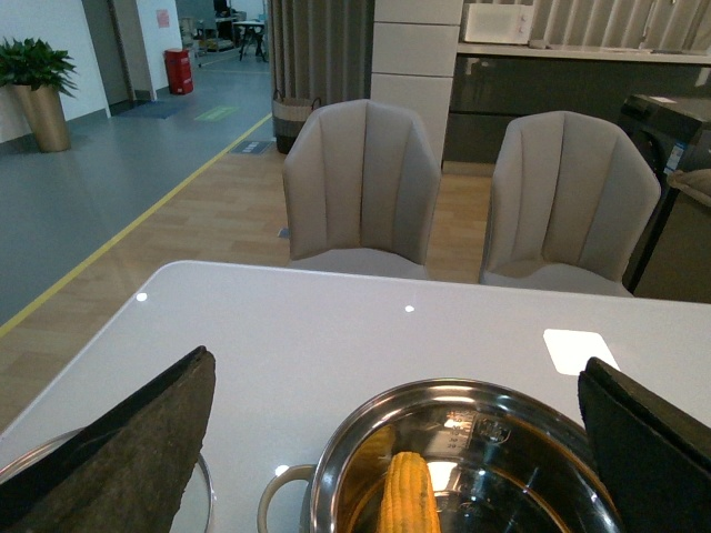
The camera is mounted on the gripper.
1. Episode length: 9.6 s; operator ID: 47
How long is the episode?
The episode is 9.6 s long.
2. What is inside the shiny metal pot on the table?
A yellow corn cob is inside the metal pot.
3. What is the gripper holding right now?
The gripper does not appear to be holding anything, as its jaws are apart with nothing gripped between them.
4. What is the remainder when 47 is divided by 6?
The remainder is 5.
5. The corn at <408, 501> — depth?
0.342 m
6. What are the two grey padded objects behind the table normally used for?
They are chairs, which are normally used for sitting on.
